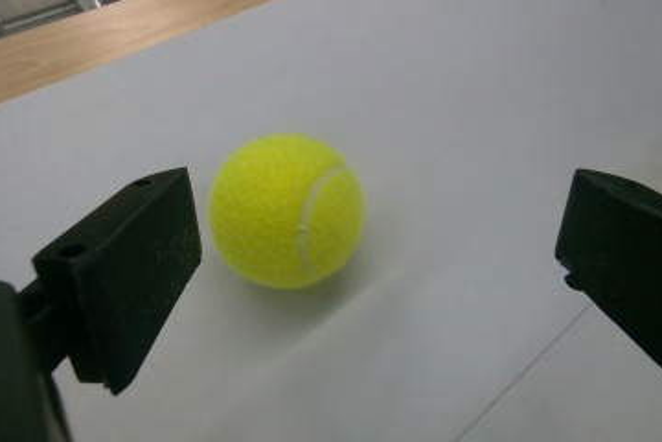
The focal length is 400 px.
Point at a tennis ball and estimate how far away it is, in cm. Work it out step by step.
Location: (285, 201)
Edges: (210, 211), (363, 211)
Size in pixels = 363 - 210 = 153 px
Real size ≈ 6.0 cm
Distance from the camera = focal length × real size / size in pixels = 400 × 6.0 / 153 = 15.7 cm
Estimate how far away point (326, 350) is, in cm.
17.5
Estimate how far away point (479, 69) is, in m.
0.280
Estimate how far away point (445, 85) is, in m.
0.268
